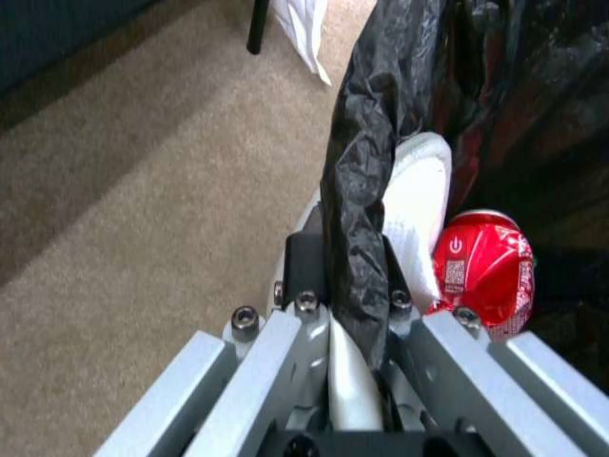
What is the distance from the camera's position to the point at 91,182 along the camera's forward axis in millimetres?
395

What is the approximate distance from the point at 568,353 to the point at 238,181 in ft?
1.310

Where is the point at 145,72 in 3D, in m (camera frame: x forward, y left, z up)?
(0.476, 0.243, 0.182)

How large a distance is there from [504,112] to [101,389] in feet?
1.341

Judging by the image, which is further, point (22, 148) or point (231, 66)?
point (231, 66)

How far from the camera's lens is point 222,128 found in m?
0.491

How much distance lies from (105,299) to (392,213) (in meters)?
0.353

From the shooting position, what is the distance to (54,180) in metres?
0.380

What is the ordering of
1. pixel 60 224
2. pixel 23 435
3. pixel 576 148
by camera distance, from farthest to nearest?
pixel 60 224 > pixel 23 435 > pixel 576 148

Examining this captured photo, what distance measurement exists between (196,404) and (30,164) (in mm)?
444

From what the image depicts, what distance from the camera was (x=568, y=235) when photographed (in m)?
0.196

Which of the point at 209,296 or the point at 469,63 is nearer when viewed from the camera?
the point at 469,63

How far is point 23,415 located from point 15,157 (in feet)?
0.750

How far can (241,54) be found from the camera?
55.7cm

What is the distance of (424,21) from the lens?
12.1 cm

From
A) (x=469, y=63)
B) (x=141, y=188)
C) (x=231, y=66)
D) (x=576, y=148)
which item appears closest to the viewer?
(x=469, y=63)

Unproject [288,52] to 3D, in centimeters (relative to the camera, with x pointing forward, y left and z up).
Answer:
(60.1, 2.6, 25.9)

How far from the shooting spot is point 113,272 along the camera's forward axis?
37.0 centimetres

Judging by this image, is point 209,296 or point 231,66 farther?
point 231,66

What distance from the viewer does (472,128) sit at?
0.181 meters

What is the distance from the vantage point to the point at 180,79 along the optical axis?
49.3 cm

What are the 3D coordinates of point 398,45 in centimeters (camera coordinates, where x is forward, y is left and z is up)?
(11.3, -3.5, 5.1)

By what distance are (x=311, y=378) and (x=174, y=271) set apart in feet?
1.131
